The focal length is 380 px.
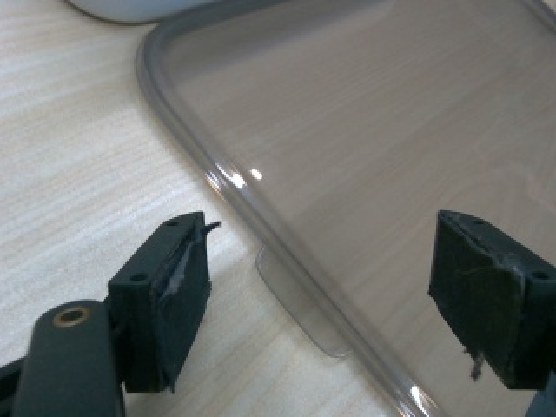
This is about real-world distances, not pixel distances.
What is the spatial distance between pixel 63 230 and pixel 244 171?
6.2 cm

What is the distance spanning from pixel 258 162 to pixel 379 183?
5.4 centimetres

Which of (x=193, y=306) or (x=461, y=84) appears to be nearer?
(x=193, y=306)

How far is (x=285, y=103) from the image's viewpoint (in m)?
0.162

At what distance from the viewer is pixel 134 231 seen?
120mm

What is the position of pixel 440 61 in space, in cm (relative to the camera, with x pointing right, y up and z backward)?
(9.4, 8.5, -21.4)

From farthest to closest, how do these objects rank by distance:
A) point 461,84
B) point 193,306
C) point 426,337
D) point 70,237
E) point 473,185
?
point 461,84
point 473,185
point 426,337
point 70,237
point 193,306

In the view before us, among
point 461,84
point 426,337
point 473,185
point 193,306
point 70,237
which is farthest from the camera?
point 461,84

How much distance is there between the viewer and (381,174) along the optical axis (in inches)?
6.40

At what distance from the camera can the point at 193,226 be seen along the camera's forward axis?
0.290 feet

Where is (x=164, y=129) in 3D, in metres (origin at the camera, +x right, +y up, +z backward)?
(-0.041, 0.029, -0.139)

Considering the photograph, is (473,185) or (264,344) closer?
(264,344)

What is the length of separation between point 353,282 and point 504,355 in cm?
7.0

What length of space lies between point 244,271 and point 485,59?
0.211m

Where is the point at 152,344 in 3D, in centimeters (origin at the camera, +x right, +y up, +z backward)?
(-2.2, -2.4, -6.7)

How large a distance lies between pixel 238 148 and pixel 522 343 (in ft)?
0.359

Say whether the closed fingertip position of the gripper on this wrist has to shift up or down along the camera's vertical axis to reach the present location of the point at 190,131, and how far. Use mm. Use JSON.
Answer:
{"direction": "up", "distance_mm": 36}

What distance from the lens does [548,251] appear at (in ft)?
0.581

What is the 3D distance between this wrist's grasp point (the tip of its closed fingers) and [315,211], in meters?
0.032

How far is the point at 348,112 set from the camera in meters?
0.172

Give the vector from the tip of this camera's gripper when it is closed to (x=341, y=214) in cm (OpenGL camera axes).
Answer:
(1.1, 0.5, -3.4)

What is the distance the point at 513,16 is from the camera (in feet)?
0.886

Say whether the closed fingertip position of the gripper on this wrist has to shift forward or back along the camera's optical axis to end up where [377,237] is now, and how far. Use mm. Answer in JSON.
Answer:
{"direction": "forward", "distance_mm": 35}

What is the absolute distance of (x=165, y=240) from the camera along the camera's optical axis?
0.263 ft

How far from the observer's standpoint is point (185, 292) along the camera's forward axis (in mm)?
80

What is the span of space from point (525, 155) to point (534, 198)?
2.8 cm

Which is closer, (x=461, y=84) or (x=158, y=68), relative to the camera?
(x=158, y=68)
